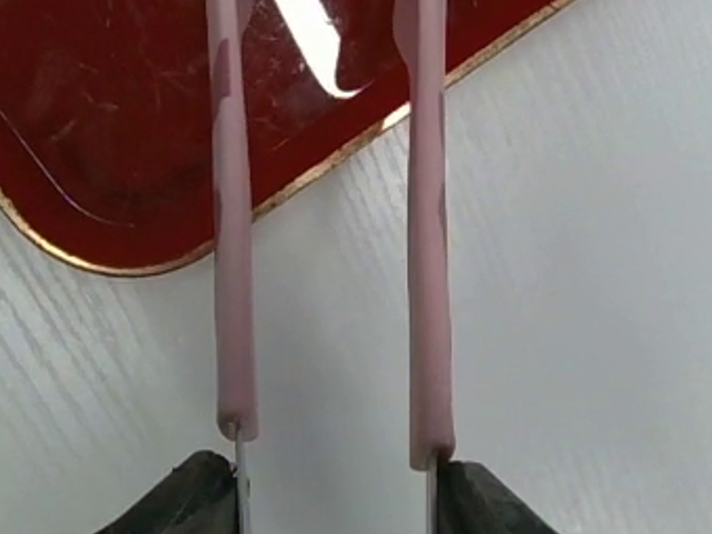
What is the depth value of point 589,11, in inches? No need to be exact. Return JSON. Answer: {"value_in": 9}
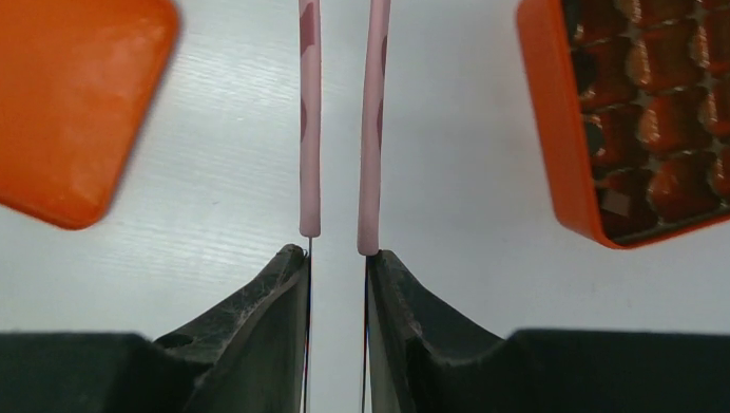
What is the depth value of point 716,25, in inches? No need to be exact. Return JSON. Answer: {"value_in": 11}
